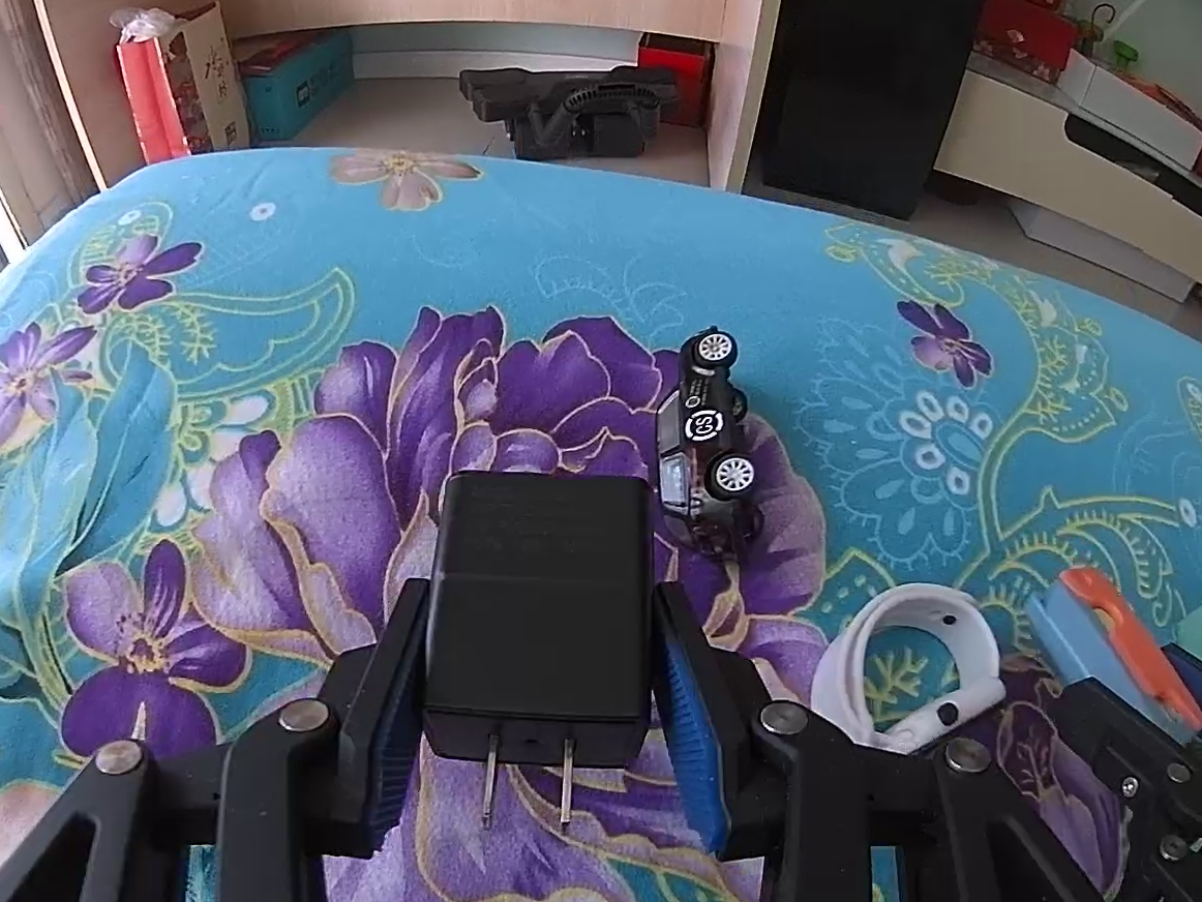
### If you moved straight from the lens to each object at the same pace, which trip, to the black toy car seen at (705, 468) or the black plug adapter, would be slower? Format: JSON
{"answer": "the black toy car"}

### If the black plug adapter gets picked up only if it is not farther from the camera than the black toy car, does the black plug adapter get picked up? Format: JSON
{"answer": "yes"}

